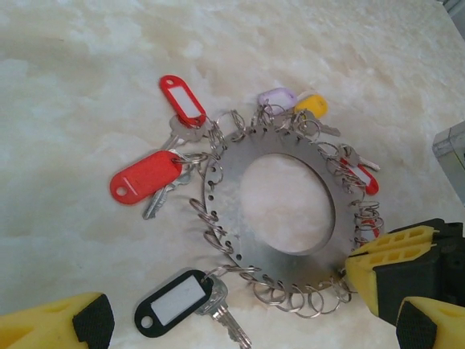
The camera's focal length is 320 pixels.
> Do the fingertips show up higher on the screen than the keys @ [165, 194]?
Nope.
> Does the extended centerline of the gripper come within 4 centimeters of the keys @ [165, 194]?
Nope.
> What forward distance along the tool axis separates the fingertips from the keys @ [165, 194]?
4.6 inches from the fingertips.
